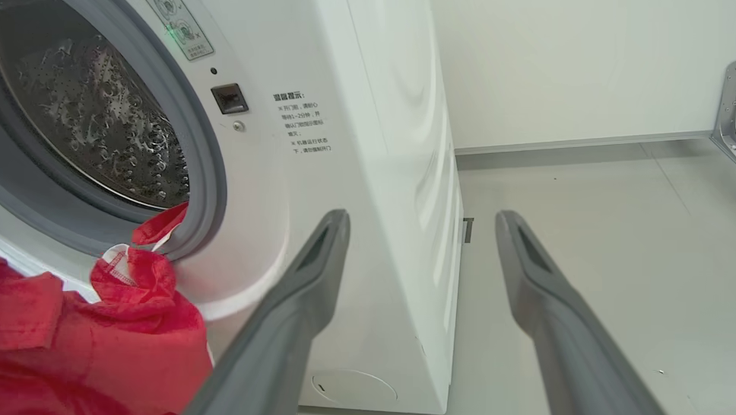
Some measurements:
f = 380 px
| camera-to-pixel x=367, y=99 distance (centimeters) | 27.1 |
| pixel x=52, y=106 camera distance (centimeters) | 43.6 |
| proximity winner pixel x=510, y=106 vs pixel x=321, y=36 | pixel x=321, y=36 |
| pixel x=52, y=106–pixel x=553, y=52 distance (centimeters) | 78.7 |
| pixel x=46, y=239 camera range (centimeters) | 44.0 |
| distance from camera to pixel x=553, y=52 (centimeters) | 70.5 |
